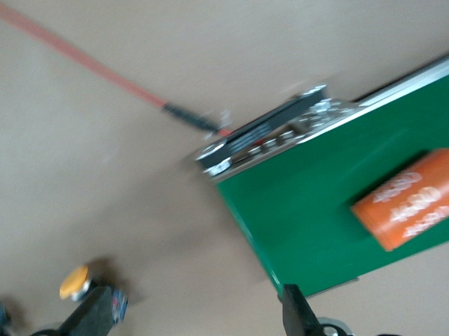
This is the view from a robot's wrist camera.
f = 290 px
[request] Left of the end effector or right of it, where's the yellow cap at (74, 282)? Tell me briefly.
[reply] Left for the yellow cap at (74, 282).
[request] How far should I advance the hand so its fingertips are level with the yellow cap at (74, 282)? Tell me briefly.
[reply] Looks like 6 inches.
